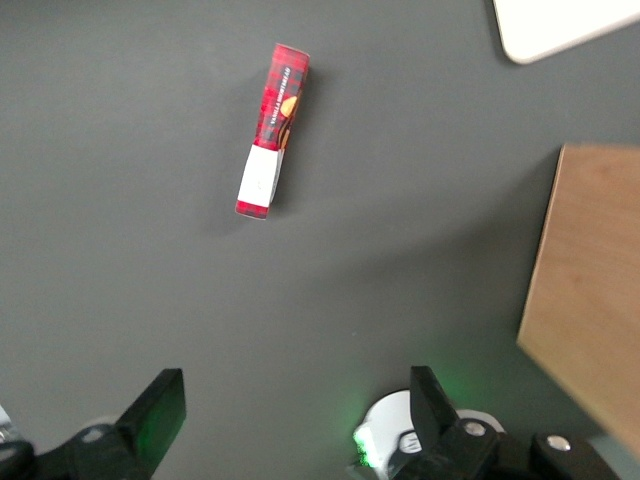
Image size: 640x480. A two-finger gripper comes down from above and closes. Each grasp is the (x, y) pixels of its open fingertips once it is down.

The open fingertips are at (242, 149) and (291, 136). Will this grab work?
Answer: Yes

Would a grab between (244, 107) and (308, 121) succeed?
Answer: Yes

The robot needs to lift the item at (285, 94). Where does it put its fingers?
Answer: [[249, 129], [289, 141]]

